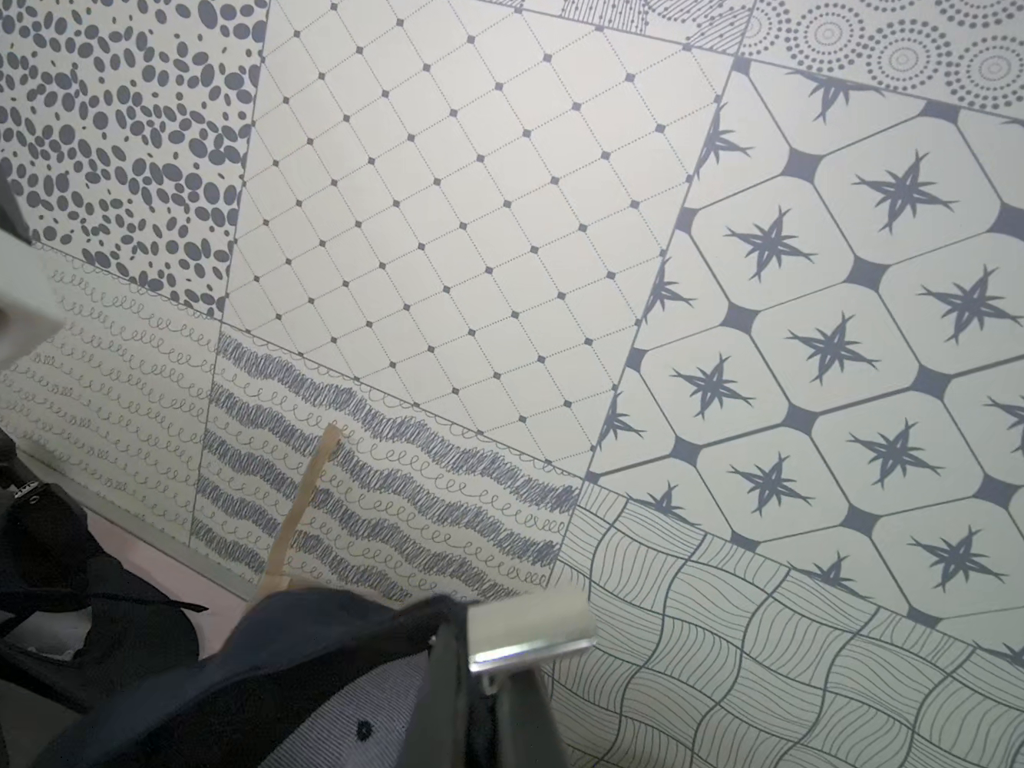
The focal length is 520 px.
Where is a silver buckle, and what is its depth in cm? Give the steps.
Location: (530, 627)
Edges: (468, 645), (593, 617)
Apparent size = sqrt((593 - 468)^2 + (645 - 617)^2) = 128 px
Real size: about 1.9 cm
Distance = focal length * real size / apparent size = 520 * 1.9 / 128 = 7.7 cm
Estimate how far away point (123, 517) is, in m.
0.64
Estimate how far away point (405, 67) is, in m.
0.46
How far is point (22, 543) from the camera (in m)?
0.46
